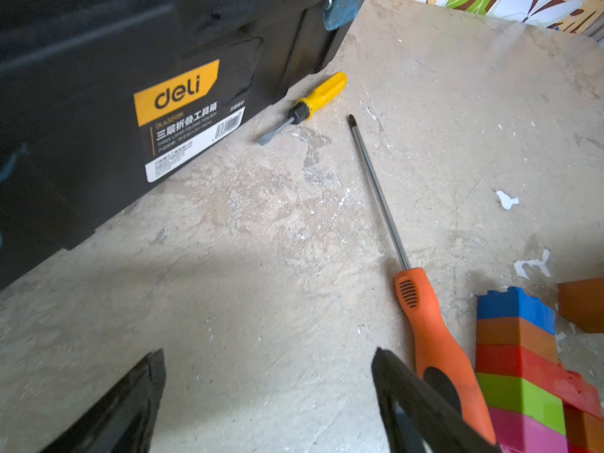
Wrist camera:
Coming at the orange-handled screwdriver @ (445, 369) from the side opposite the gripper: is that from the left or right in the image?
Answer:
Right
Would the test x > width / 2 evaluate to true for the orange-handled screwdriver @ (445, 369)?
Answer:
Yes
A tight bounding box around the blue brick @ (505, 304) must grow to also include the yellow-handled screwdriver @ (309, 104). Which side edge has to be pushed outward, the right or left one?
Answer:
Left
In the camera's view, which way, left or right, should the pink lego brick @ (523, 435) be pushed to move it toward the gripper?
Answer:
Left
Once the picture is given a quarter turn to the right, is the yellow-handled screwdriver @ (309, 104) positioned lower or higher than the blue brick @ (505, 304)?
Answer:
Higher
